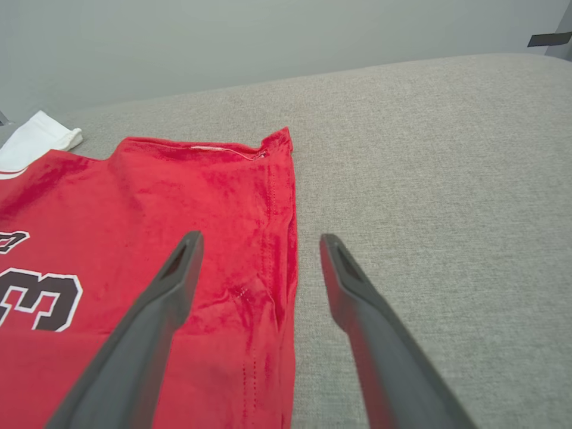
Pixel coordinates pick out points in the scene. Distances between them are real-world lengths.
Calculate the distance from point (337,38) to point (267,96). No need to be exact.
265 mm
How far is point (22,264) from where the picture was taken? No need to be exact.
200 mm
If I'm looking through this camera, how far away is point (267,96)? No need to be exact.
336 mm
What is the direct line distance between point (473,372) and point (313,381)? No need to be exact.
76 mm
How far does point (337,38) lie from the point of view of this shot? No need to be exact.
511 mm
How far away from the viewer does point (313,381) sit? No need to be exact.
150 mm
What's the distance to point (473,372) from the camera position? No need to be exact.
149 mm
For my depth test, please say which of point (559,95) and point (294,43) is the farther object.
point (294,43)
